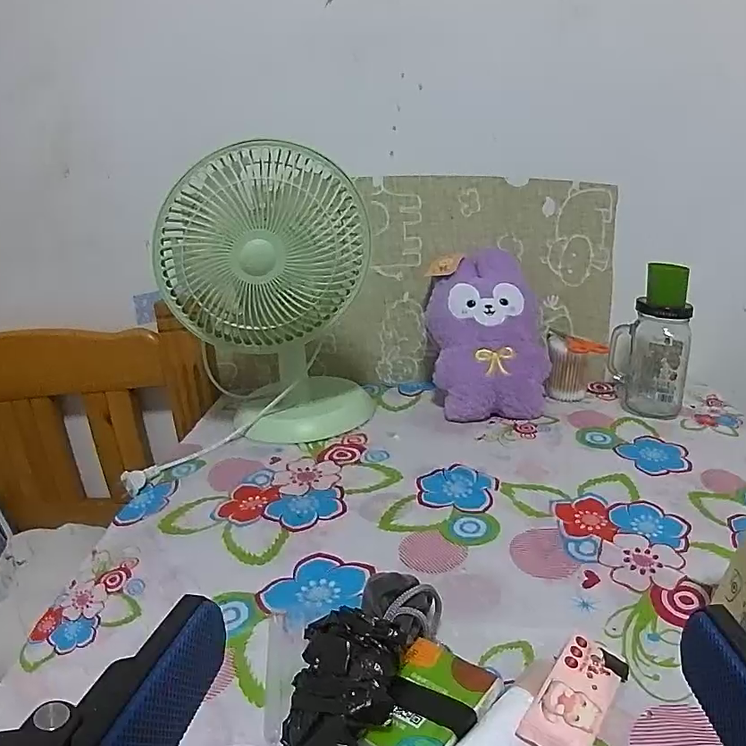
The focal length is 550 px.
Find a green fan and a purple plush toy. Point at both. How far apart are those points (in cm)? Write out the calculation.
Green fan: at (263, 231), depth ≈ 45.8 cm
Purple plush toy: at (481, 316), depth ≈ 63.6 cm
Difference across the image ≈ 21.3 cm
Depth difference = 63.6 - 45.8 = 17.8 cm
Distance = √(difference across the image² + depth difference²) = √(21.3² + 17.8²) = 27.8 cm
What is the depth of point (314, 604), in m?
0.36
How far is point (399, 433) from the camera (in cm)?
62.1
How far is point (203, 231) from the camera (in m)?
0.46
